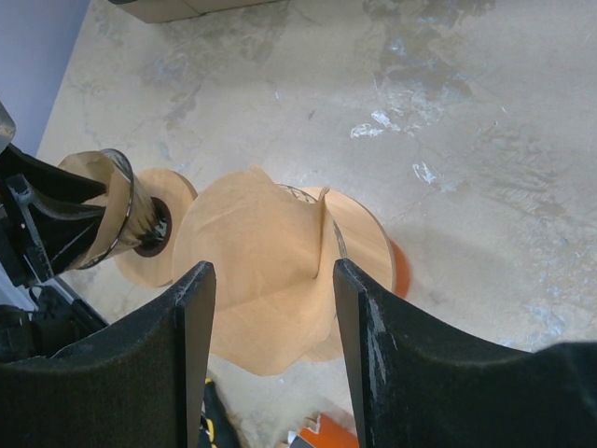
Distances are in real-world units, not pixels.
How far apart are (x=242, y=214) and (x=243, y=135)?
29.5cm

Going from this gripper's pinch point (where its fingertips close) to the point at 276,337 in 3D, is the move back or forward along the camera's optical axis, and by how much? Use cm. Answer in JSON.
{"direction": "forward", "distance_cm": 4.6}

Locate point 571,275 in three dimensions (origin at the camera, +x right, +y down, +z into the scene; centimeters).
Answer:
(21.8, 4.2, 33.5)

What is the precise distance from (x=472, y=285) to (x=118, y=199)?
1.021ft

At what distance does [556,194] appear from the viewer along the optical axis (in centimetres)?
34.5

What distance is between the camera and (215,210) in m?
0.219

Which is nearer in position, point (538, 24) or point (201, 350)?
point (201, 350)

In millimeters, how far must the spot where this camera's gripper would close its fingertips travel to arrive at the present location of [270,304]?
59

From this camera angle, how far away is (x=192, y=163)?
20.40 inches

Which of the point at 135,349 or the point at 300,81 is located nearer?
the point at 135,349

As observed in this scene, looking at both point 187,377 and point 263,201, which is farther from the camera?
point 263,201

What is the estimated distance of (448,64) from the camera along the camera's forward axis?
0.391 m

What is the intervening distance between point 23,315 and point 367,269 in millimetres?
470

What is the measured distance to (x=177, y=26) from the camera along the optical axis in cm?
55.0

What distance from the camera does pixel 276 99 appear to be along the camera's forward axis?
471 mm

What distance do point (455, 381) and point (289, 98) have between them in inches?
17.56

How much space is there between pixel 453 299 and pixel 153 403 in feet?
1.121

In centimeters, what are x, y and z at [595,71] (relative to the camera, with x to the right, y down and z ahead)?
(23.9, -12.3, 34.2)

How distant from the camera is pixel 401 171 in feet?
1.318

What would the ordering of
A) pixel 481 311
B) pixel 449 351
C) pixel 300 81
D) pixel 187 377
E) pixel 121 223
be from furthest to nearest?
pixel 300 81
pixel 481 311
pixel 121 223
pixel 187 377
pixel 449 351

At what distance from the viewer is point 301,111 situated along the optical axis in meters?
0.455

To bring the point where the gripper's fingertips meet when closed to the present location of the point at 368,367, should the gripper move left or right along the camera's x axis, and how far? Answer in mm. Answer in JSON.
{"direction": "right", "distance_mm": 28}

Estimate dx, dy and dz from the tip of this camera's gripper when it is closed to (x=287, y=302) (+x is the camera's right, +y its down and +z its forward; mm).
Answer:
(6, 12, 58)

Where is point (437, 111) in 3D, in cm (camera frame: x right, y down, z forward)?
(13.1, -10.6, 39.2)

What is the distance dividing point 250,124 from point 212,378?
0.307 meters

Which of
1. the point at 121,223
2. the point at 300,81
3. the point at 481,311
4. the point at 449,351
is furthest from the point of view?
the point at 300,81

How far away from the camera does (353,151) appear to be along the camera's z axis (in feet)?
1.393
